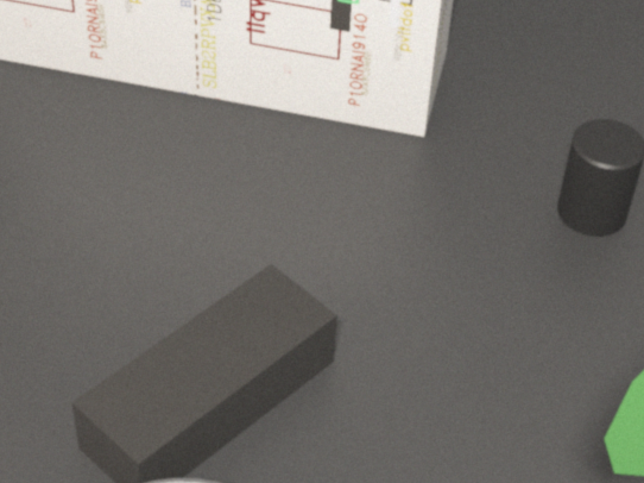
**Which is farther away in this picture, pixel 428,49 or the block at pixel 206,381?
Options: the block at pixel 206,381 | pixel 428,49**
pixel 428,49

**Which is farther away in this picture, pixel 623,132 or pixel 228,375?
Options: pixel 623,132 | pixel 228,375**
pixel 623,132

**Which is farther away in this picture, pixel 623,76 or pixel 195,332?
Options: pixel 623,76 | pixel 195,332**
pixel 623,76

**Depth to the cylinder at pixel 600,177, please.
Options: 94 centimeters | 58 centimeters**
58 centimeters

